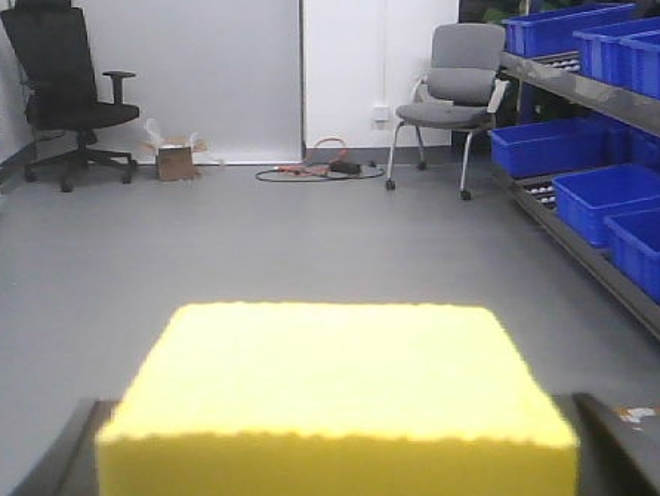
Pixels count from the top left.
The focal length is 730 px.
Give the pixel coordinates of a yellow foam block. x=338, y=450
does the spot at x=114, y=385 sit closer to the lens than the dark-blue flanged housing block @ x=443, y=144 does No dark-blue flanged housing block in view, so I can't say.
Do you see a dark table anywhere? No.
